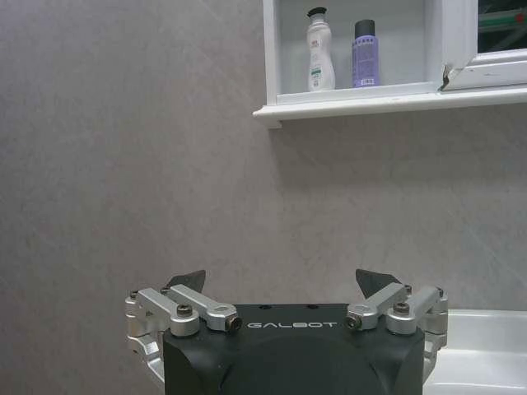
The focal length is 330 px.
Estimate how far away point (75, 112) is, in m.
0.76
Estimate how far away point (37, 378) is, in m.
0.85
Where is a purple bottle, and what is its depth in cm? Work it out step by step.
Pixel: (366, 43)
Edges: (364, 20), (366, 85)
Span in pixels = √((366 - 364)² + (85 - 20)²) = 65 px
Real span ≈ 11.5 cm
Depth = focal length · real span / span in pixels = 330 · 11.5 / 65 = 58.4 cm
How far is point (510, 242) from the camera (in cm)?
59.2
